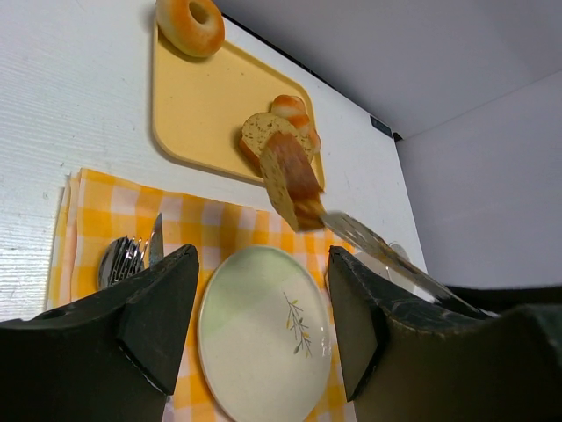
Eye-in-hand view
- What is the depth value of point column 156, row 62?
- 0.413 meters
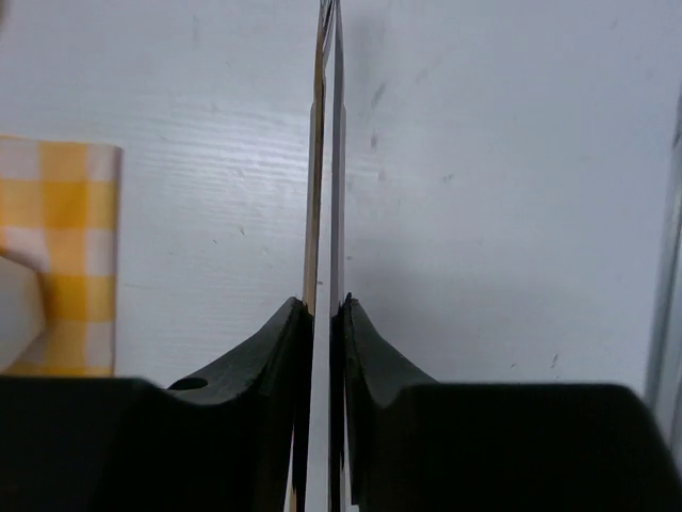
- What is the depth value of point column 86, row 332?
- 0.232 meters
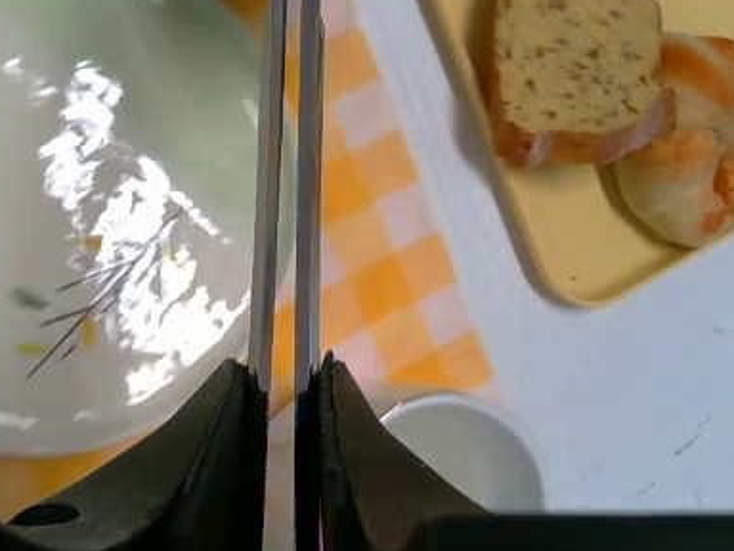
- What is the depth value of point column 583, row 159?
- 0.361 meters
